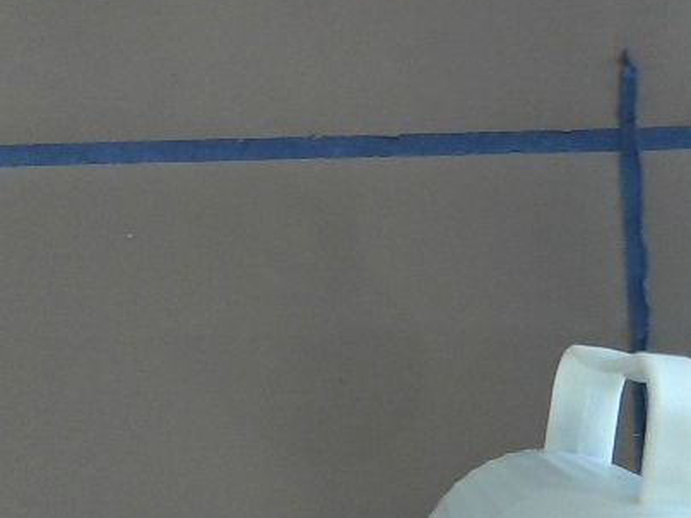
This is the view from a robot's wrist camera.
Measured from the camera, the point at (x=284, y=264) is 14 inches away.
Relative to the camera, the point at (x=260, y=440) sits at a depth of 13 inches.
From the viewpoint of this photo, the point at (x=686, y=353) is 13 inches away.
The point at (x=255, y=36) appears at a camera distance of 14 inches.
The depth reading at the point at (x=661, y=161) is 13 inches.
